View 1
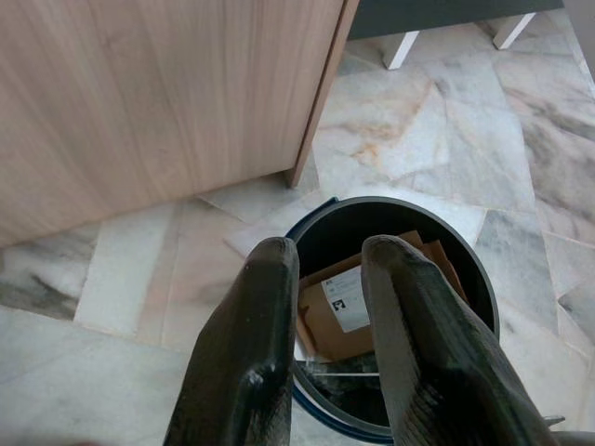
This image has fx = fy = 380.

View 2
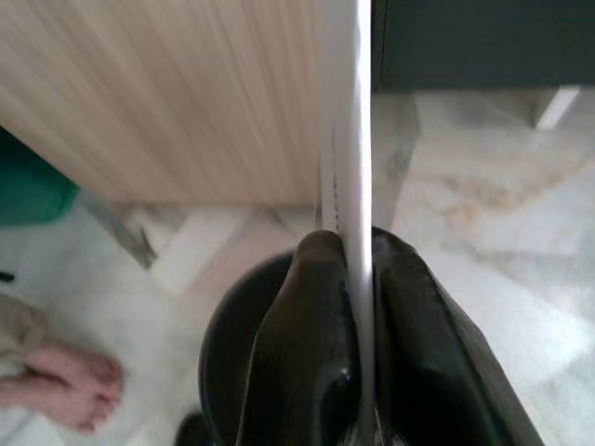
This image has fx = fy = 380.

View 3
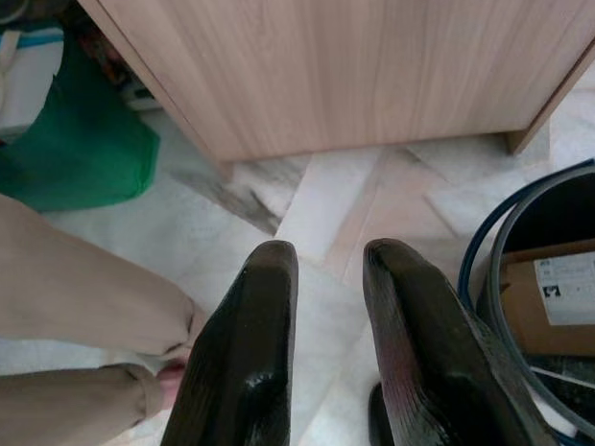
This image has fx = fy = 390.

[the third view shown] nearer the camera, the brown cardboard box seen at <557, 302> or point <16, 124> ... The brown cardboard box seen at <557, 302>
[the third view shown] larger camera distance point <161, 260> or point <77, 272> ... Point <161, 260>
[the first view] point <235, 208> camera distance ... 30 inches
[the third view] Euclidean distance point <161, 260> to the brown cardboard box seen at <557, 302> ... 27 inches
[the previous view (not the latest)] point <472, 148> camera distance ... 33 inches
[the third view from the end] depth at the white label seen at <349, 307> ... 23 inches
